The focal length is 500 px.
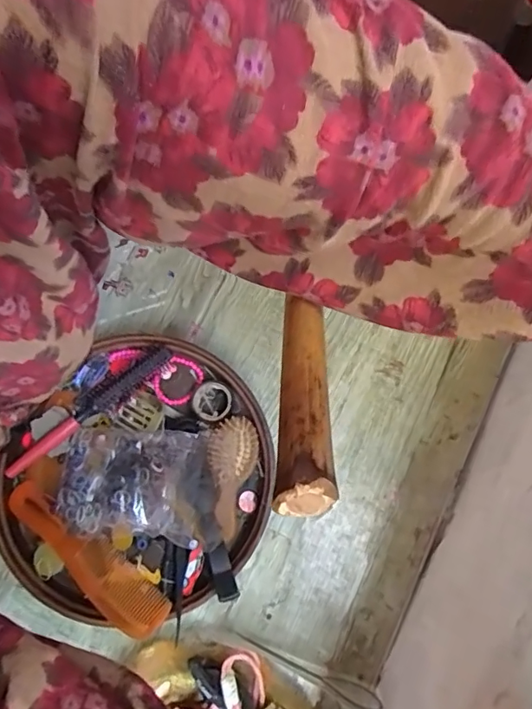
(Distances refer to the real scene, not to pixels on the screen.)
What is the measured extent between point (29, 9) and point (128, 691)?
32.3 cm

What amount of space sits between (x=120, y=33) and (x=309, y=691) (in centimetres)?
60.7

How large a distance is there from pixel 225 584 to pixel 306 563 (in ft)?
0.370

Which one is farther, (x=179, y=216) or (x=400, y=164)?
(x=179, y=216)

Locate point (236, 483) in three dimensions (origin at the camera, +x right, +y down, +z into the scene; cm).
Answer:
(-3.3, 14.1, 54.9)

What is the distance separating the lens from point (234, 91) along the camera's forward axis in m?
0.165

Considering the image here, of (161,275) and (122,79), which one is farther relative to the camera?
(161,275)

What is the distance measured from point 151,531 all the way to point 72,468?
0.117 meters

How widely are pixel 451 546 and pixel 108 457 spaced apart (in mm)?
379

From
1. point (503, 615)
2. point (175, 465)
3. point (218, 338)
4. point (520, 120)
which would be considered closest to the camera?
point (520, 120)

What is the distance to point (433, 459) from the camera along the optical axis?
606 millimetres

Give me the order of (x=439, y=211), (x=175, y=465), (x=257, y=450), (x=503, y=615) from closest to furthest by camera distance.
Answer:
(x=439, y=211) < (x=503, y=615) < (x=175, y=465) < (x=257, y=450)

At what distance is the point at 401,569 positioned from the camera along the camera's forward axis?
0.571 m

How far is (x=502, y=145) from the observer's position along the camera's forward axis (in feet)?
0.639

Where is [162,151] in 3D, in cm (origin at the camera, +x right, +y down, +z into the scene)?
(-3.8, -7.4, 18.2)

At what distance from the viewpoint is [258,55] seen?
161 millimetres

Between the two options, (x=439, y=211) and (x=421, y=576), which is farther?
(x=421, y=576)

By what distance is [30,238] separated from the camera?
22.0 cm

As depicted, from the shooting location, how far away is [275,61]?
0.547 ft

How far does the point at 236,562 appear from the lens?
1.660 ft

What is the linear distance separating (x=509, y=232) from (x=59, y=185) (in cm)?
20.3

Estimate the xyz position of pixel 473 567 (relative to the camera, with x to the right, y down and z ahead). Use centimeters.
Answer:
(20.2, 20.7, 48.7)

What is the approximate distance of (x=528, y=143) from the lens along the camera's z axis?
7.72 inches
